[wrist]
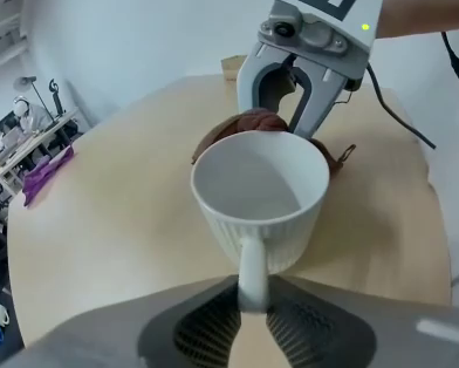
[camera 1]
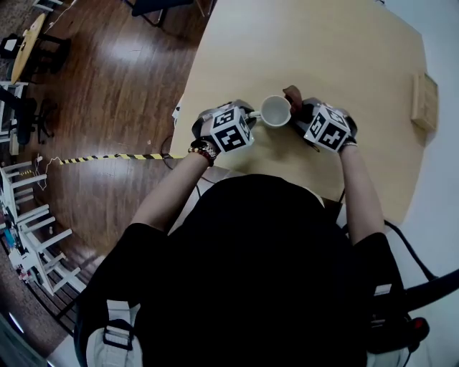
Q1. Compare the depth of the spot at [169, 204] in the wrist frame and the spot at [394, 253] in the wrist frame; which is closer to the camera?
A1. the spot at [394, 253] in the wrist frame

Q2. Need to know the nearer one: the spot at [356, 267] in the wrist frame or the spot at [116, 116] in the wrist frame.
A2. the spot at [356, 267] in the wrist frame

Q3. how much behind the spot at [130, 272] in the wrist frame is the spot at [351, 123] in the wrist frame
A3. 13.7 cm

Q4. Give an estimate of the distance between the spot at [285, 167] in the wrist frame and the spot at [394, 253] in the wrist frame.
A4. 15.4 cm

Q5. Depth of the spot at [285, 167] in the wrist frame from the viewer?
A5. 14.1 cm

